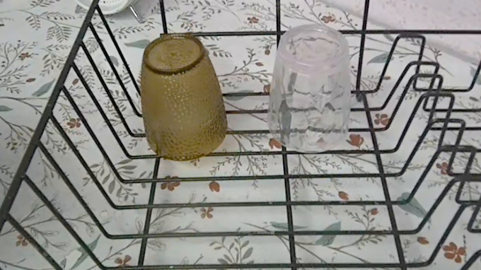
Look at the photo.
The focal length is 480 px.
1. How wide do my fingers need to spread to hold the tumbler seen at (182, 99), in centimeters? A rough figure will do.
Probably around 7 cm.
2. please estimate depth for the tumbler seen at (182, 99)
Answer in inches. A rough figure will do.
15 in.
